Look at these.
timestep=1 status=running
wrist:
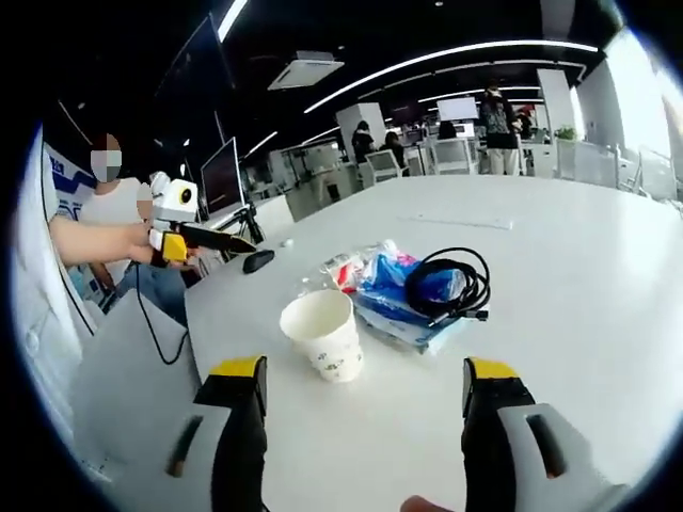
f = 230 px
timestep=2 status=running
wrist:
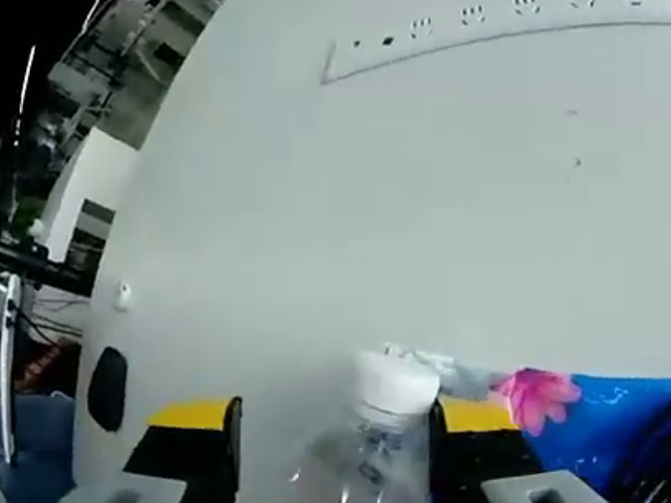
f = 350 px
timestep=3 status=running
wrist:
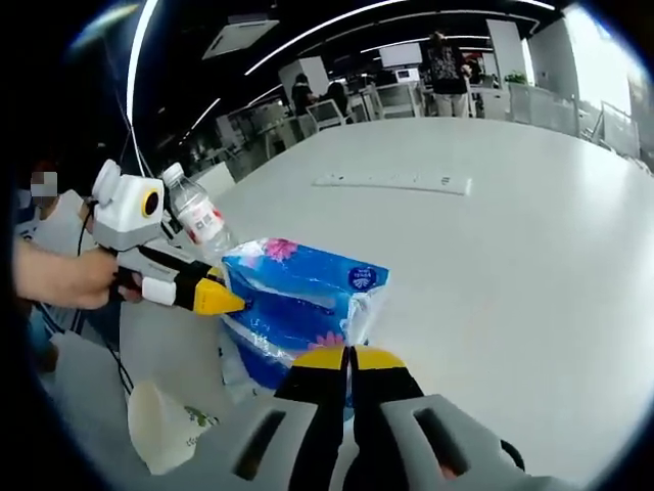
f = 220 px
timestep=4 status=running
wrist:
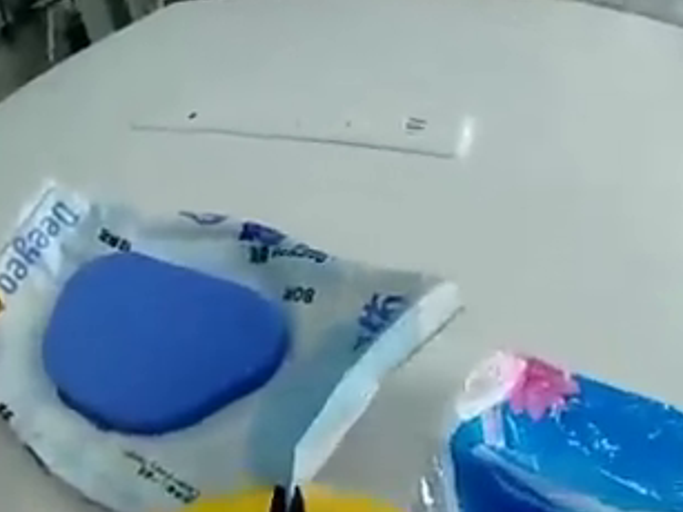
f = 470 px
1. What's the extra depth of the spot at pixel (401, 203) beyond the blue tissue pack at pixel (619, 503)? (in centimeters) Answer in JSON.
{"answer_cm": 16.2}
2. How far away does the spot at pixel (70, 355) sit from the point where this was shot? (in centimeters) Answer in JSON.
{"answer_cm": 16.0}
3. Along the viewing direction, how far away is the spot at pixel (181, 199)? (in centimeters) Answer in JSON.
{"answer_cm": 29.4}
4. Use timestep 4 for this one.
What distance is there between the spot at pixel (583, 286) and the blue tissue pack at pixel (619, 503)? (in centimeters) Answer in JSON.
{"answer_cm": 12.4}
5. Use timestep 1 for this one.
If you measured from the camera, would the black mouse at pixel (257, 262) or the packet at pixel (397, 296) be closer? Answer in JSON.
{"answer": "packet"}
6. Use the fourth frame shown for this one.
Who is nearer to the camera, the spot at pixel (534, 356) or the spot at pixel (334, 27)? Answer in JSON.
{"answer": "spot at pixel (534, 356)"}
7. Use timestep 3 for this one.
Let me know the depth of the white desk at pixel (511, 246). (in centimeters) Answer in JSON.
{"answer_cm": 17.6}
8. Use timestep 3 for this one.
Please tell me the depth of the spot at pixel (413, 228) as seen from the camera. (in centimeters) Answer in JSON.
{"answer_cm": 24.1}
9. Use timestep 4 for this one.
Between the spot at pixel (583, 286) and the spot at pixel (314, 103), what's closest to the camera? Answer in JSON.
{"answer": "spot at pixel (583, 286)"}
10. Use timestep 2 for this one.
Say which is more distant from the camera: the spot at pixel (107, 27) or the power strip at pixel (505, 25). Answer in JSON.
{"answer": "spot at pixel (107, 27)"}
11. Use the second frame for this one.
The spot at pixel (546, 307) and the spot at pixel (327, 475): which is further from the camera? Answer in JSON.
{"answer": "spot at pixel (327, 475)"}
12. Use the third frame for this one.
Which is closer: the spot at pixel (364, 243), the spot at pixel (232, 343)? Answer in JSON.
{"answer": "spot at pixel (232, 343)"}
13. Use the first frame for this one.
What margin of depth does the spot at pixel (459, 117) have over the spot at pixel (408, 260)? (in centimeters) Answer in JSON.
{"answer_cm": 221.2}
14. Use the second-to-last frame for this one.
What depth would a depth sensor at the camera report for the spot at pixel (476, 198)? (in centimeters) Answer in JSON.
{"answer_cm": 24.5}
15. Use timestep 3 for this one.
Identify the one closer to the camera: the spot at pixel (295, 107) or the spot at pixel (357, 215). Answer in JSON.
{"answer": "spot at pixel (357, 215)"}
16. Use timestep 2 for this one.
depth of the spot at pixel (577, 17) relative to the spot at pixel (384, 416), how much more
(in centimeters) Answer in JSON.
{"answer_cm": 4.2}
